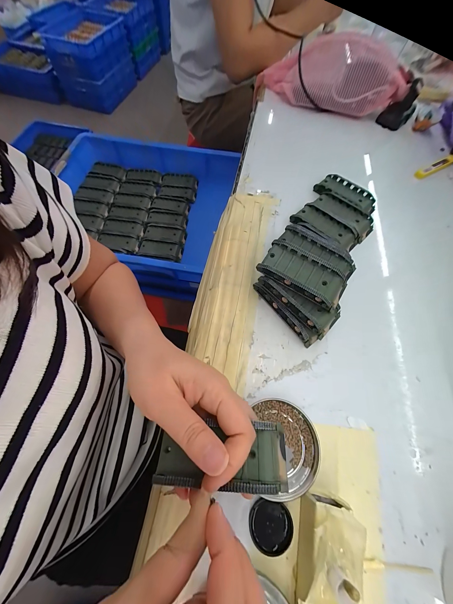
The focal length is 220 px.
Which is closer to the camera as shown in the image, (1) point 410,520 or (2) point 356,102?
(1) point 410,520

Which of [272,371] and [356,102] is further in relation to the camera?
[356,102]

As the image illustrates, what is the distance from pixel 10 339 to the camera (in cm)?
14.0

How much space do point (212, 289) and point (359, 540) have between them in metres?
0.251

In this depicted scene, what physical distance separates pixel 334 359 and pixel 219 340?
5.27 inches

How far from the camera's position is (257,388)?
9.25 inches

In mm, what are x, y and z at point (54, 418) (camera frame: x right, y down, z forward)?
(-125, 85, 159)

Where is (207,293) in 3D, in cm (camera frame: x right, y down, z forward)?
(-2.4, -1.1, 27.8)

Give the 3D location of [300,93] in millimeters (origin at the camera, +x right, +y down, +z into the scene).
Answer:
(155, -437, 459)

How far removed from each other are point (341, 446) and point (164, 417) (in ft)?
0.594

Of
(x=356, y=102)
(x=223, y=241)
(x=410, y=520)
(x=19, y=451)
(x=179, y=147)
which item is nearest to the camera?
(x=19, y=451)

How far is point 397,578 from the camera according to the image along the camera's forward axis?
0.178m

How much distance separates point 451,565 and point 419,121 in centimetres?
69.7

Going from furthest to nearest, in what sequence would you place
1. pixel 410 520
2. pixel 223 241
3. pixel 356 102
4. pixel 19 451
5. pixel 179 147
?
1. pixel 179 147
2. pixel 356 102
3. pixel 223 241
4. pixel 410 520
5. pixel 19 451

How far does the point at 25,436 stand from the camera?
14.5 cm

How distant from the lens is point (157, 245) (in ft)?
1.674

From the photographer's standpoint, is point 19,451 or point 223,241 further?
point 223,241

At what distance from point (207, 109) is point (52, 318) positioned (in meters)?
0.877

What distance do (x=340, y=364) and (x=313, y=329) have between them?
0.176ft

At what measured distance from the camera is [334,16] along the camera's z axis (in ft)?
1.859

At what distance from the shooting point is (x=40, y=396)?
15.2 cm

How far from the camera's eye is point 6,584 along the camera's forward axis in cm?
13.5

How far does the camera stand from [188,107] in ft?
2.560
